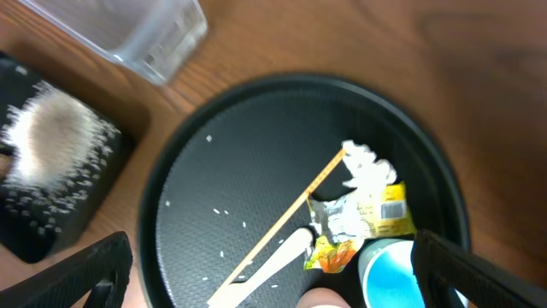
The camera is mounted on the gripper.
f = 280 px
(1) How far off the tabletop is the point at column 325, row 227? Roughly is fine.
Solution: about 4 centimetres
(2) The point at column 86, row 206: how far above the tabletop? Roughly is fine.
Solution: about 2 centimetres
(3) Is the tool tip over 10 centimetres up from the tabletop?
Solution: yes
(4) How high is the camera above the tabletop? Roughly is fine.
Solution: about 33 centimetres
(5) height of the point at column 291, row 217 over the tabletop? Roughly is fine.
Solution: about 0 centimetres
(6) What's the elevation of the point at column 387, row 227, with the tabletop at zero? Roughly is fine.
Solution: about 3 centimetres
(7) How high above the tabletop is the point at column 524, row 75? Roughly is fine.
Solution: about 0 centimetres
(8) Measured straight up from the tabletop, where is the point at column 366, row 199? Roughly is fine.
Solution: about 3 centimetres
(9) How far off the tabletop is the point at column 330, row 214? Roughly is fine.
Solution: about 3 centimetres
